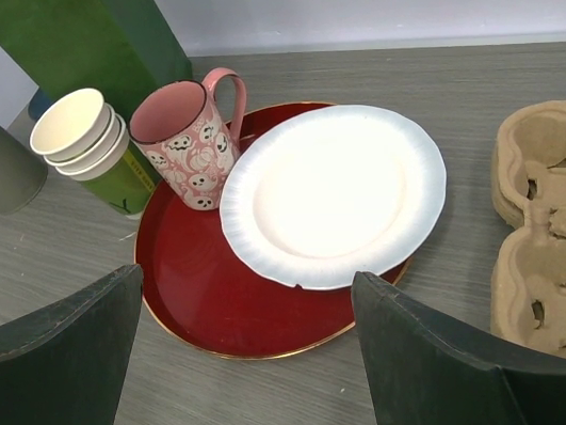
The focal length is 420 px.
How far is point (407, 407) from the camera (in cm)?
9.8
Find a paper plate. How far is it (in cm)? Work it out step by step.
Pixel: (335, 195)
Edges: (225, 235), (441, 158)
Apparent size = sqrt((441 - 225)^2 + (235 - 158)^2) = 229 px
True size: about 20.3 cm
Depth = focal length * true size / apparent size = 420 * 20.3 / 229 = 37.2 cm
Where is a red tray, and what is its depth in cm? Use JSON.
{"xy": [205, 297], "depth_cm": 41.6}
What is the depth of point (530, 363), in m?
0.067
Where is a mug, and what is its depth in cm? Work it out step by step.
Pixel: (179, 129)
Edges: (166, 85), (233, 166)
Apparent size = sqrt((233 - 166)^2 + (166 - 85)^2) = 105 px
True size: about 10.6 cm
Depth = focal length * true size / apparent size = 420 * 10.6 / 105 = 42.4 cm
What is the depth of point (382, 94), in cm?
48.3
